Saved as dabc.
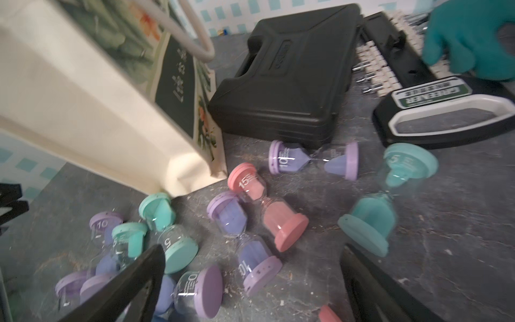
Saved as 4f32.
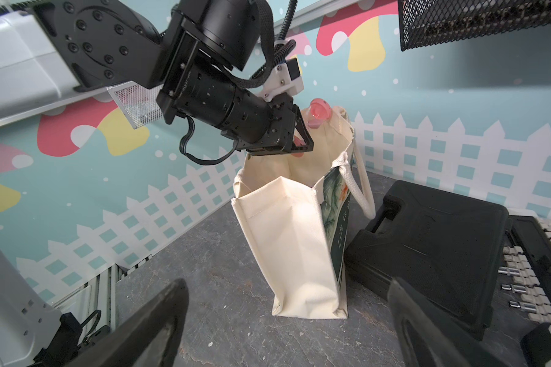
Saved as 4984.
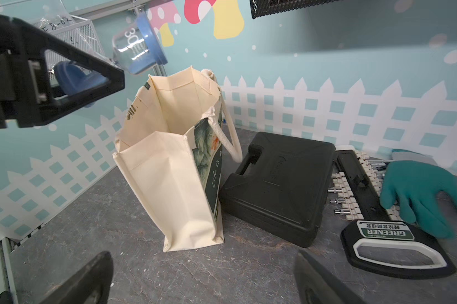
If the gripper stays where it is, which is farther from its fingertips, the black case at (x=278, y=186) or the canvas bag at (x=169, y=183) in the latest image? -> the black case
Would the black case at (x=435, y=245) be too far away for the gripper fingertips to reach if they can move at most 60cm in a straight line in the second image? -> no
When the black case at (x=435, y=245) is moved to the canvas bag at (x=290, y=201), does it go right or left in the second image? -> left
